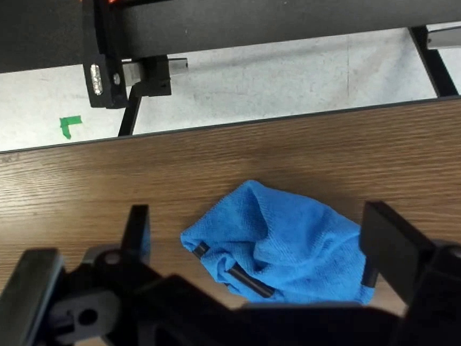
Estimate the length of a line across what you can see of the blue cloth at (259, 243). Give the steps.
Physical span: about 15.2 cm
Endpoints: (196, 223), (361, 275)
Span in the image = sqrt((361 - 196)^2 + (275 - 223)^2) = 173 px
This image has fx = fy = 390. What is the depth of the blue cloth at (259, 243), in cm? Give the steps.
Depth = focal length * physical span / span in the image = 390 * 15.2 / 173 = 34.3 cm
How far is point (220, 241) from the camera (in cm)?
37.4
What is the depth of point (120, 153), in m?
0.390
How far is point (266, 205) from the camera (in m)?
0.320
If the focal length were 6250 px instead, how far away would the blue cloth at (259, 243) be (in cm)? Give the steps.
Depth = focal length * physical span / span in the image = 6250 * 15.2 / 173 = 549.1 cm
